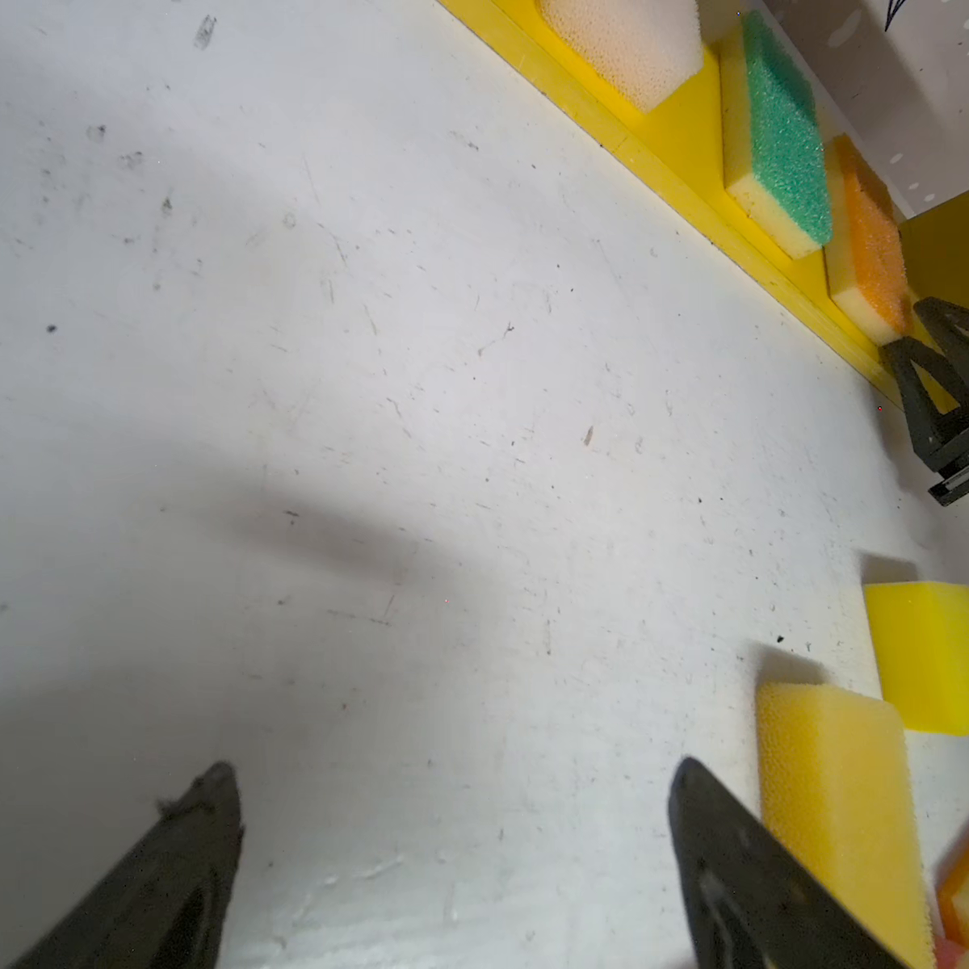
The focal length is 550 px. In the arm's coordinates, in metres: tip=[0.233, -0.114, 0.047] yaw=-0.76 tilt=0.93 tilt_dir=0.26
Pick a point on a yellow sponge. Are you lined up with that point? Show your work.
Yellow sponge: pixel (937, 668)
Spot straight below the gripper: (347, 754)
Gap right in the picture ≈ 0.309 m
Gap up in the picture ≈ 0.009 m
Picture right, in the arm's axes = (cos(yaw), sin(yaw)) = (cos(-0.76), sin(-0.76)) = (0.725, -0.689)
Picture up, in the arm's axes = (-sin(yaw), cos(yaw)) = (0.689, 0.725)
Move = gap right × picture right + gap up × picture up = 0.309 × (0.725, -0.689) + 0.009 × (0.689, 0.725) = (0.230, -0.206) m
Goal = tip + move = (0.233, -0.114) + (0.230, -0.206) = (0.463, -0.320) m
Length of the move = √(0.230² + (-0.206)²) = 0.309 m
Lined up (within 0.02 m)? 0.309 ≥ 0.02, so no
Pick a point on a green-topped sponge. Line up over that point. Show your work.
Green-topped sponge: pixel (775, 163)
Spot straight below the gripper: (347, 754)
Gap right in the picture ≈ 0.203 m
Gap up in the picture ≈ 0.238 m
Picture right, in the arm's axes = (cos(yaw), sin(yaw)) = (cos(-0.76), sin(-0.76)) = (0.725, -0.689)
Picture up, in the arm's axes = (-sin(yaw), cos(yaw)) = (0.689, 0.725)
Move = gap right × picture right + gap up × picture up = 0.203 × (0.725, -0.689) + 0.238 × (0.689, 0.725) = (0.311, 0.033) m
Goal = tip + move = (0.233, -0.114) + (0.311, 0.033) = (0.544, -0.081) m
Length of the move = √(0.311² + 0.033²) = 0.313 m
Lined up already (within 0.02 m)? 0.313 ≥ 0.02, so no
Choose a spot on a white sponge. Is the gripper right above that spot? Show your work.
White sponge: pixel (635, 38)
Spot straight below the gripper: (347, 754)
Gap right in the picture ≈ 0.094 m
Gap up in the picture ≈ 0.237 m
Picture right, in the arm's axes = (cos(yaw), sin(yaw)) = (cos(-0.76), sin(-0.76)) = (0.725, -0.689)
Picture up, in the arm's axes = (-sin(yaw), cos(yaw)) = (0.689, 0.725)
Move = gap right × picture right + gap up × picture up = 0.094 × (0.725, -0.689) + 0.237 × (0.689, 0.725) = (0.231, 0.107) m
Goal = tip + move = (0.233, -0.114) + (0.231, 0.107) = (0.464, -0.007) m
Length of the move = √(0.231² + 0.107²) = 0.255 m
Lined up (within 0.02 m)? 0.255 ≥ 0.02, so no
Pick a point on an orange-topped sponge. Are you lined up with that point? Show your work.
Orange-topped sponge: pixel (867, 270)
Spot straight below the gripper: (347, 754)
Gap right in the picture ≈ 0.308 m
Gap up in the picture ≈ 0.221 m
Picture right, in the arm's axes = (cos(yaw), sin(yaw)) = (cos(-0.76), sin(-0.76)) = (0.725, -0.689)
Picture up, in the arm's axes = (-sin(yaw), cos(yaw)) = (0.689, 0.725)
Move = gap right × picture right + gap up × picture up = 0.308 × (0.725, -0.689) + 0.221 × (0.689, 0.725) = (0.376, -0.052) m
Goal = tip + move = (0.233, -0.114) + (0.376, -0.052) = (0.609, -0.166) m
Length of the move = √(0.376² + (-0.052)²) = 0.380 m
Lined up (within 0.02 m)? 0.380 ≥ 0.02, so no
